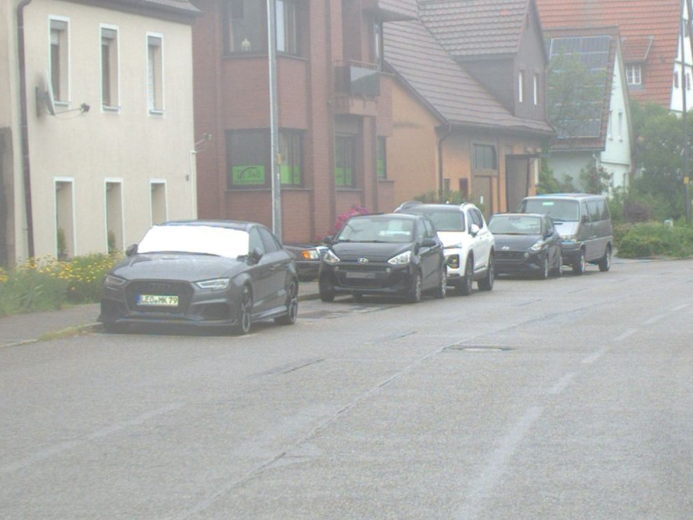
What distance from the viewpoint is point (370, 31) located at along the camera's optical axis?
6073 centimetres

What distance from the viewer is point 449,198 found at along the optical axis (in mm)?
68126

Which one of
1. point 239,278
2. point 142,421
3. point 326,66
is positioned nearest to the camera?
point 142,421

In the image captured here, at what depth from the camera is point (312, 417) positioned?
18587 mm

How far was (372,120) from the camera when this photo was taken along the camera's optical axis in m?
60.1

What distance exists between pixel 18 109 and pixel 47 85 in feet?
2.49

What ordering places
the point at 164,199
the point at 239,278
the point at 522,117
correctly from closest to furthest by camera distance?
1. the point at 239,278
2. the point at 164,199
3. the point at 522,117

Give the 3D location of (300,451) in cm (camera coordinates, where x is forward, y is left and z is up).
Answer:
(1606, 30, -126)

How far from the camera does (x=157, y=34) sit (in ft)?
150

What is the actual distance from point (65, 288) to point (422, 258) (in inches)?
307

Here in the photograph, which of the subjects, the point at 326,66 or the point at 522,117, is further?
the point at 522,117

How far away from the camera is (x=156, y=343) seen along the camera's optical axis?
28.6 m

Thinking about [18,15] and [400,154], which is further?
[400,154]

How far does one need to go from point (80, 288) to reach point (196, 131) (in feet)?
44.2

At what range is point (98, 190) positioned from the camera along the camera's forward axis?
42872mm

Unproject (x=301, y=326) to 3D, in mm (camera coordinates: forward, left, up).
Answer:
(32549, 597, -888)

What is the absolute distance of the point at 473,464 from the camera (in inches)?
595

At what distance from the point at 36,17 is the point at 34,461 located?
26.1 metres

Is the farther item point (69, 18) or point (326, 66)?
point (326, 66)

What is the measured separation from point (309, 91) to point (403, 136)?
8.03 meters

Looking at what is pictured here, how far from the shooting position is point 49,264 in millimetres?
34759

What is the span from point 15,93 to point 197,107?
8.08 m

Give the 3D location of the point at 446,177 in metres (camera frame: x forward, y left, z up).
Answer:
(68.22, -2.83, 2.30)
